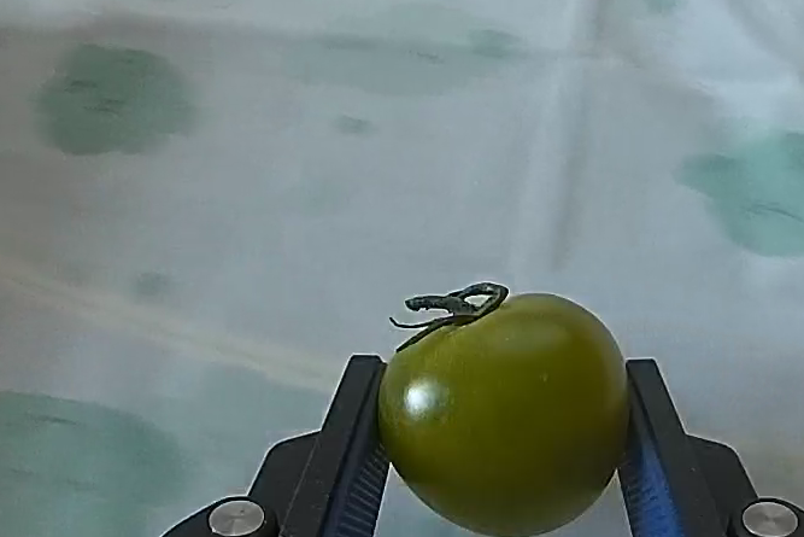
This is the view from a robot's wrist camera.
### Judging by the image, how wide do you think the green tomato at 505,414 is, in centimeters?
3.5 centimeters

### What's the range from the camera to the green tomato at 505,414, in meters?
0.095 meters

